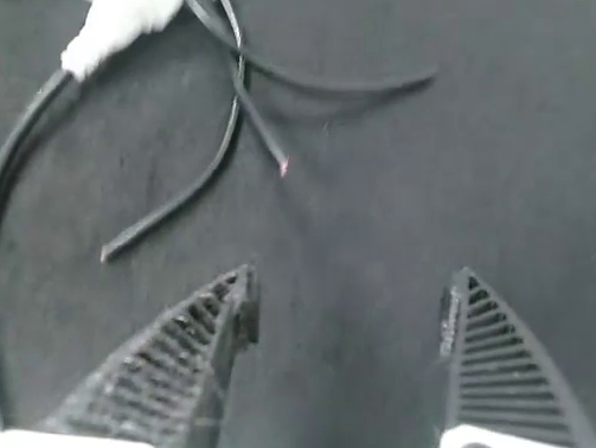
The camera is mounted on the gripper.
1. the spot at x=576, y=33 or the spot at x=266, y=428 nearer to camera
The spot at x=266, y=428, by the look of it.
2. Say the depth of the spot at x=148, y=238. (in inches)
Depth: 6.7 inches.
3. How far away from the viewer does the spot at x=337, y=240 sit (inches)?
7.0 inches from the camera.
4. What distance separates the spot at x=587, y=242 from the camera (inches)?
Looks like 7.3 inches.
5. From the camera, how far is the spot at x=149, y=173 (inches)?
The depth is 7.0 inches.
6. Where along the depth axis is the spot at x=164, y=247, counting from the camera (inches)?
6.7 inches from the camera.
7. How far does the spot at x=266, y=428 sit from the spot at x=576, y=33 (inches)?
Around 7.6 inches, point to point.
